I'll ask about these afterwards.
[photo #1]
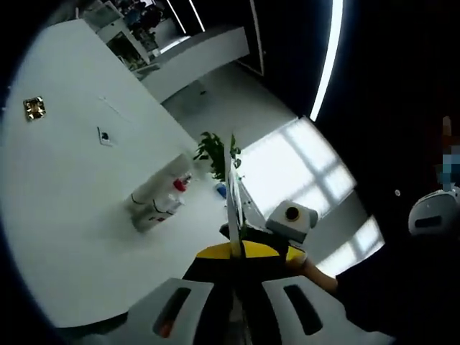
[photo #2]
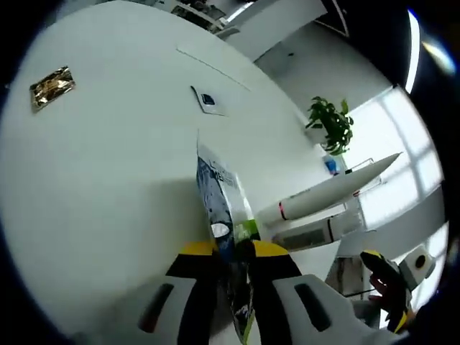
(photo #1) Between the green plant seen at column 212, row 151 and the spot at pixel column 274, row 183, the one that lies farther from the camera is the spot at pixel column 274, row 183.
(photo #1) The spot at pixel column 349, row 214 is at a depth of 1.98 metres.
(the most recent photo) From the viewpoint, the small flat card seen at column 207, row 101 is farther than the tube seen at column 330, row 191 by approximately 0.09 metres.
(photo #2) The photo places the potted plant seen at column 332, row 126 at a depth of 0.70 metres.
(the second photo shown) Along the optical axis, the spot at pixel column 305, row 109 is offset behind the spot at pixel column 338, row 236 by 2.12 metres.
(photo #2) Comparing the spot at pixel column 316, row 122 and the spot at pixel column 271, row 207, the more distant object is the spot at pixel column 316, row 122.
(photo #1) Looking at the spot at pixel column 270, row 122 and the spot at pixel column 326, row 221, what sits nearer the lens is the spot at pixel column 326, row 221.
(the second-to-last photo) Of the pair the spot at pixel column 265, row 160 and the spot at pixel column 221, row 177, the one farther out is the spot at pixel column 265, row 160.
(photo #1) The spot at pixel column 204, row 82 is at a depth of 3.29 metres.
